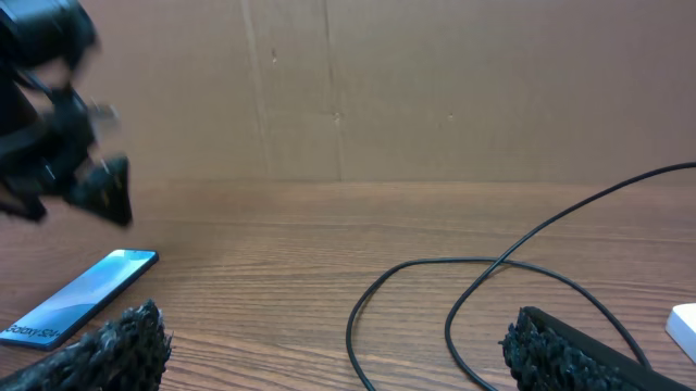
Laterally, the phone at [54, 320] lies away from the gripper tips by 30.7 cm left.
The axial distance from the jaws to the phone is 20.5 cm.
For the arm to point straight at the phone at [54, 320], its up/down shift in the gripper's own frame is 20.4 cm down.
